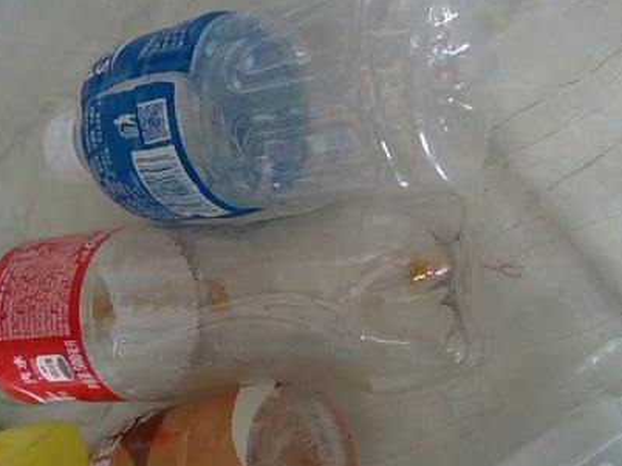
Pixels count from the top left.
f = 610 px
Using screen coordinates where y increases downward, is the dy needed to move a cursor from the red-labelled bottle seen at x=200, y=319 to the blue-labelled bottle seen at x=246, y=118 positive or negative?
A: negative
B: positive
A
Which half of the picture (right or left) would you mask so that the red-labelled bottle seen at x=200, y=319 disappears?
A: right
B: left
B
